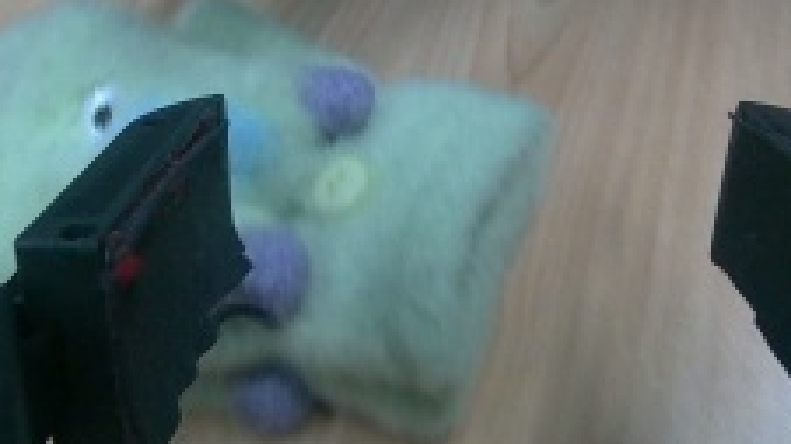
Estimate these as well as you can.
Prompt: Does a 3 centimeters opening suffice to grasp the purple bobble at (337,92) across its width?
Response: Yes

Prompt: I'd like the distance from the camera to the purple bobble at (337,92). Answer in centimetres.
Response: 14.0 centimeters.

Prompt: Estimate the real-world distance between the purple bobble at (337,92) and the soft green toy at (386,173). Answer in centimetres.
Response: Around 1.8 centimeters, point to point.

